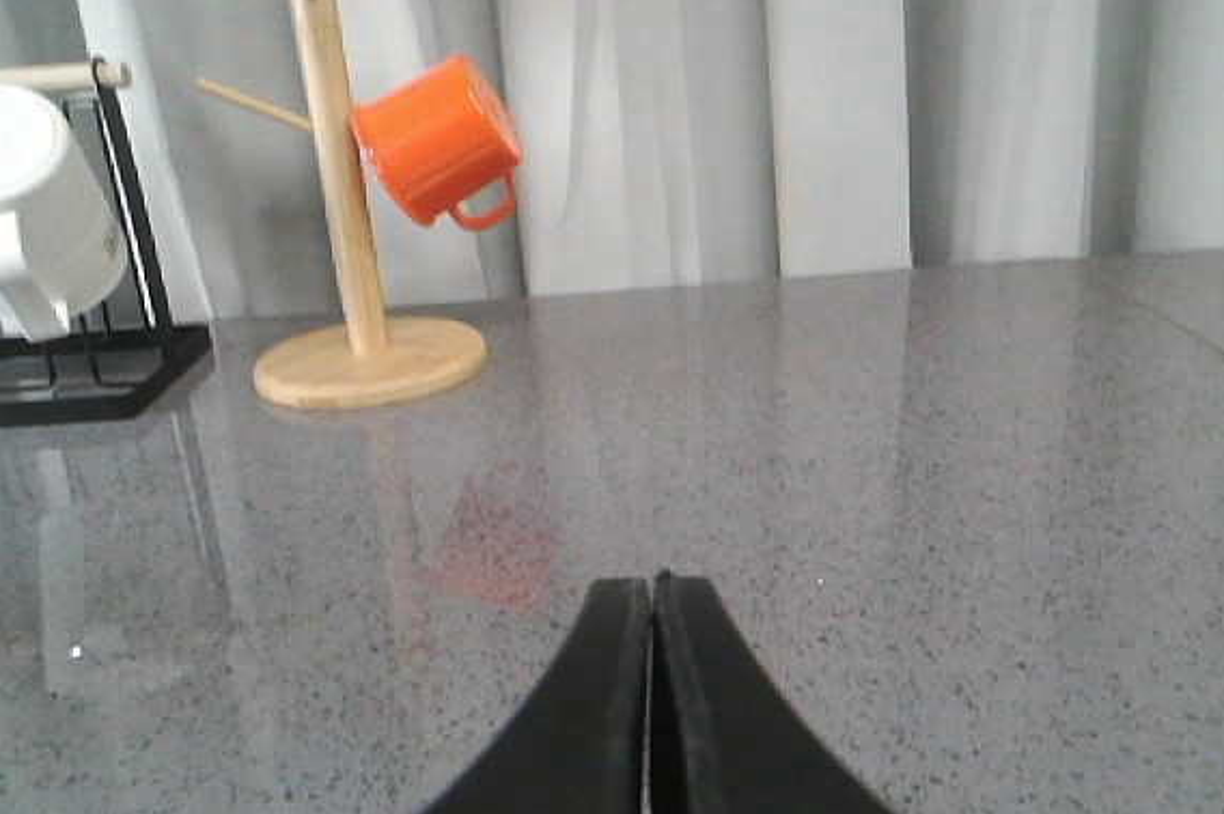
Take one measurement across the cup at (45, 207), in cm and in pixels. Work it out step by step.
True size ≈ 11.8 cm
Edges: (45, 100), (45, 339)
Size in the image = 339 - 100 = 239 px
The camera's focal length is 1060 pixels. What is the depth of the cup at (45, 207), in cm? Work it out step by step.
Distance = focal length * true size / size in the image = 1060 * 11.8 / 239 = 52.3 cm
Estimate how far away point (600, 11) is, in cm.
68.9
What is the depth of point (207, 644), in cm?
35.8
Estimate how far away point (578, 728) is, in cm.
8.2
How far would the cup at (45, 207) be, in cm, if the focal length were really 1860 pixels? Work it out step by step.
Distance = focal length * true size / size in the image = 1860 * 11.8 / 239 = 91.8 cm
